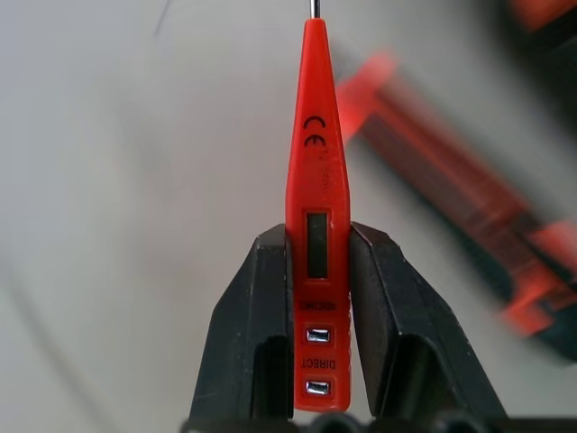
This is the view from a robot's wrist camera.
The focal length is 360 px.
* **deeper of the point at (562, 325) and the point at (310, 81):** point at (562, 325)
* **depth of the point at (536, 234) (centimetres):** 12.5
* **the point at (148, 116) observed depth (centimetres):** 13.8
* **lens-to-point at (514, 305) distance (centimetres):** 12.7
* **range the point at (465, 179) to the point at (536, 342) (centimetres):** 6.6
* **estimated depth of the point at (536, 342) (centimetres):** 13.0
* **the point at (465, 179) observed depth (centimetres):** 12.8
